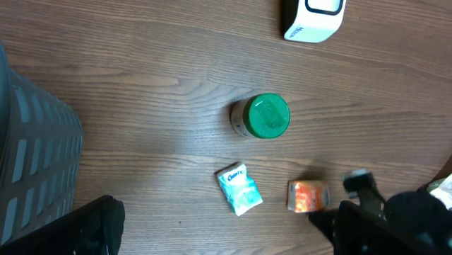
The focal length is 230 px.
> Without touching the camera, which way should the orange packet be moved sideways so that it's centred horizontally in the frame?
Left
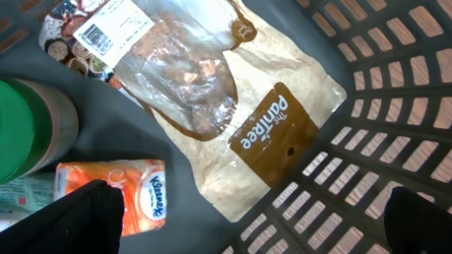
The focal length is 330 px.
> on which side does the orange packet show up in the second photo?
Left
